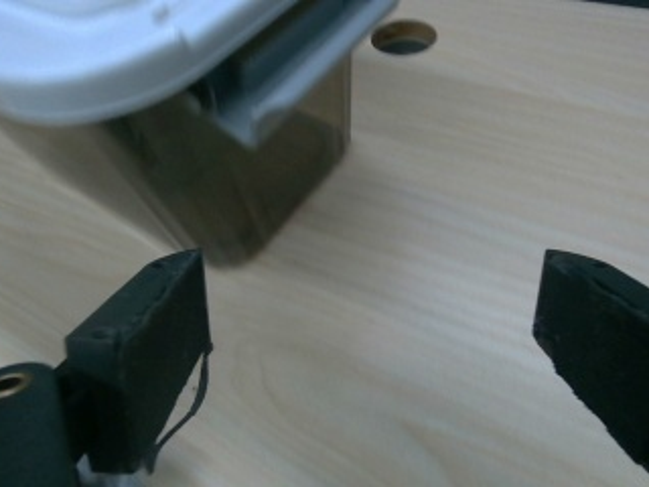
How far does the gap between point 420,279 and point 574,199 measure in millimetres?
96

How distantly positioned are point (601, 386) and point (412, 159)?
200mm

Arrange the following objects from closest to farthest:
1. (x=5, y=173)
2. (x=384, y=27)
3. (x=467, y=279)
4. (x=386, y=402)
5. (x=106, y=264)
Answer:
(x=386, y=402) → (x=467, y=279) → (x=106, y=264) → (x=5, y=173) → (x=384, y=27)

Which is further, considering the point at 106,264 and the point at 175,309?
the point at 106,264

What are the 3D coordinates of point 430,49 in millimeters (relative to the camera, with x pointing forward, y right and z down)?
(319, 78, -141)

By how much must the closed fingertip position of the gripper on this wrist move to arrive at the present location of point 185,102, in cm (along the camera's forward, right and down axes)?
(3.6, -5.8, -5.4)

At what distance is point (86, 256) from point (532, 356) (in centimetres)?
23.7

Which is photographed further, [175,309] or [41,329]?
[41,329]

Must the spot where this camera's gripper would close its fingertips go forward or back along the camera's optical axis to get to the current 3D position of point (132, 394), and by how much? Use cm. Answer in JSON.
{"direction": "back", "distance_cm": 4.6}

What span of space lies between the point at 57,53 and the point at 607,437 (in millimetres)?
227

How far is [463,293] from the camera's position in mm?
208

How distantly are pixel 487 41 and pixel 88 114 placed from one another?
0.951 ft

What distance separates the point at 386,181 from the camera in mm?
253

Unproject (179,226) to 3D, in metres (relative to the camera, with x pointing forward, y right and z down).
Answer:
(0.201, -0.065, -0.008)

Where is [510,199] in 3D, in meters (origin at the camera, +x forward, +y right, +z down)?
(0.235, 0.100, -0.024)

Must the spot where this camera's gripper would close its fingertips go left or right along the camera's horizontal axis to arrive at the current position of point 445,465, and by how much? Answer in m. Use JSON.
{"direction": "right", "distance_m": 0.035}

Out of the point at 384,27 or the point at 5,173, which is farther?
the point at 384,27

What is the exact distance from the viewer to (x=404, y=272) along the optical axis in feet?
0.72

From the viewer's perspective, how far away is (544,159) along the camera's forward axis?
247mm

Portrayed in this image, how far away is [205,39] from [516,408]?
175 millimetres

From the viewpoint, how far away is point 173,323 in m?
0.08

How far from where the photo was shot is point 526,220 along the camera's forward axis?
0.23 m

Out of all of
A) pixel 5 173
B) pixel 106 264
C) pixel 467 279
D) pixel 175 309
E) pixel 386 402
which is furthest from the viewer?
pixel 5 173

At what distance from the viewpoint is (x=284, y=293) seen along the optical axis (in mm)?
221

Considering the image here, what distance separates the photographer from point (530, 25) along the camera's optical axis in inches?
12.69

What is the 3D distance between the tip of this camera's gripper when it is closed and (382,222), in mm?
128

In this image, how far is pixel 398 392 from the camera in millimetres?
187
